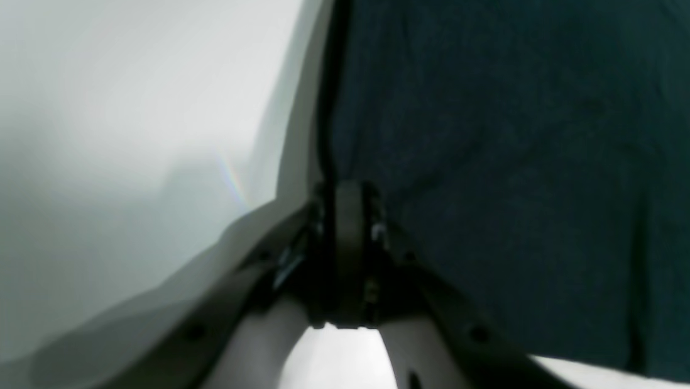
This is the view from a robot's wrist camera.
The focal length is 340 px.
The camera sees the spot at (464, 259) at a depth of 5.9 in.
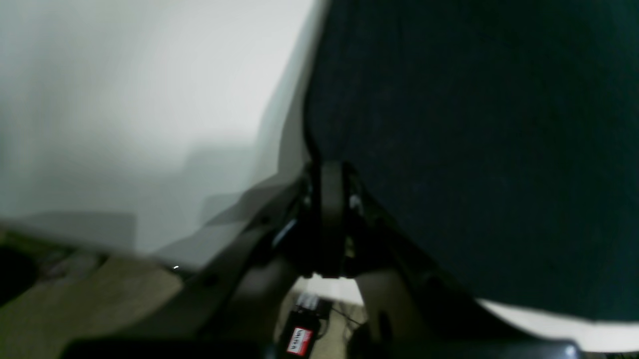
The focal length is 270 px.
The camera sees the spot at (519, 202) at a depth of 6.8 in.
